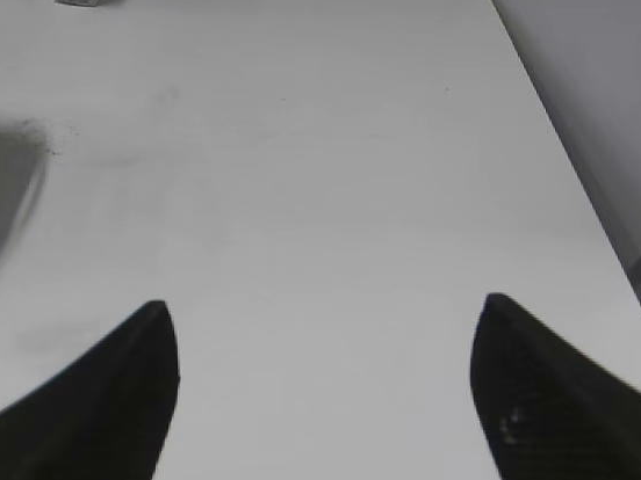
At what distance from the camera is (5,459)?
6.9 cm

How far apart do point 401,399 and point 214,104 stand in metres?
0.276

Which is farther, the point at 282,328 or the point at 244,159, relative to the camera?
the point at 244,159

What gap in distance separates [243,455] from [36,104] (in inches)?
12.50

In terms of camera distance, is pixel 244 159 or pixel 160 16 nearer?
pixel 244 159

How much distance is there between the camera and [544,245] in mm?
392

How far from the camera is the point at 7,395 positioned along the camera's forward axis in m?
0.309

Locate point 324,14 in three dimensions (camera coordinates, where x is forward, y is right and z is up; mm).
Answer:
(548, 4, 218)

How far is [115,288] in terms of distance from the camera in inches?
13.89

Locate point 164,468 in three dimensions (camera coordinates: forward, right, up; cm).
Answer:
(29.2, -7.8, -11.5)

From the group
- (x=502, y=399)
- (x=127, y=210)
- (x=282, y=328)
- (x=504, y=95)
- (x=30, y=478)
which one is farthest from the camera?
(x=504, y=95)

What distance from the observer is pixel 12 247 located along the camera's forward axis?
0.365 m

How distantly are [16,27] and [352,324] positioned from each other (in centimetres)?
40.4

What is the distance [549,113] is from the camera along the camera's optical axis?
20.37 inches

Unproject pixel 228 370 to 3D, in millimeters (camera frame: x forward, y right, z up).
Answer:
(325, -52, -73)

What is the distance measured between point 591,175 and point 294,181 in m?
0.249

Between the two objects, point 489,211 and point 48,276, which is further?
point 489,211

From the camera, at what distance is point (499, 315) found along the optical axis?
0.107 metres

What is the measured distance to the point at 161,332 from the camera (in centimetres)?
11.0

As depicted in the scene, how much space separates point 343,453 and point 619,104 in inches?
13.06

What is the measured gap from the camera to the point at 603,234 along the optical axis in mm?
402

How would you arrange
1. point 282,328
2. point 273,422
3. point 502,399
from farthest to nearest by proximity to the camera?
point 282,328
point 273,422
point 502,399

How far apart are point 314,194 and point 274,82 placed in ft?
0.423
